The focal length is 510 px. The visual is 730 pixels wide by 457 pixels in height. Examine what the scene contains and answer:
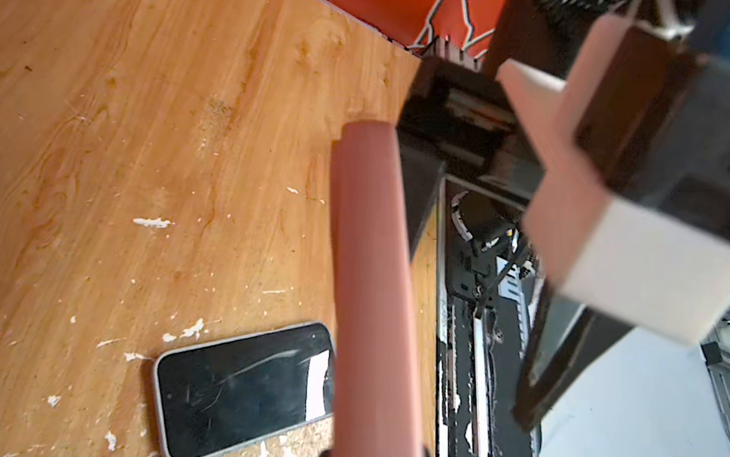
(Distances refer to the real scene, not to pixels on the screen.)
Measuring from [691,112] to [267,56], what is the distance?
0.545 meters

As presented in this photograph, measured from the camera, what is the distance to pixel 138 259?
406mm

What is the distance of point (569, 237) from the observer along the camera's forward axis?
96mm

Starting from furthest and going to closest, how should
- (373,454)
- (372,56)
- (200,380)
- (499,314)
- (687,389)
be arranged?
1. (687,389)
2. (372,56)
3. (499,314)
4. (200,380)
5. (373,454)

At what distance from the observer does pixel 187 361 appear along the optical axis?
1.262 ft

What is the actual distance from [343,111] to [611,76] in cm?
51.5

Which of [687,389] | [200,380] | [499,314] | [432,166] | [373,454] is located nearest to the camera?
[373,454]

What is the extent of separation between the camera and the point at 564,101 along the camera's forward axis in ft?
0.374

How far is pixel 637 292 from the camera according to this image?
93mm

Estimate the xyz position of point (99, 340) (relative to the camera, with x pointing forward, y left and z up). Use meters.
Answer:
(0.369, 0.189, -0.073)

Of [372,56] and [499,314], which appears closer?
[499,314]

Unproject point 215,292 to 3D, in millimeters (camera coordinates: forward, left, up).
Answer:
(428, 124, -48)

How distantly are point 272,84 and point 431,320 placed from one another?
0.295 metres

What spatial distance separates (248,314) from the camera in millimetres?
436

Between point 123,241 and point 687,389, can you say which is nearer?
point 123,241

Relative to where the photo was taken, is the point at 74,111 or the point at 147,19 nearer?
the point at 74,111

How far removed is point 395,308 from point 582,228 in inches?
1.69

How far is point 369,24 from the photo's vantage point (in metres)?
0.785

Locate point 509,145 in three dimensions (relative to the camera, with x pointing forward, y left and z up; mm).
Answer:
(160, -46, 25)

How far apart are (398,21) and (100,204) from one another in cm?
53.7

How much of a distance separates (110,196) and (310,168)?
0.198m

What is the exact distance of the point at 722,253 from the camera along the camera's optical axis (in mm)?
87

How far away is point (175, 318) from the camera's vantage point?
403 mm
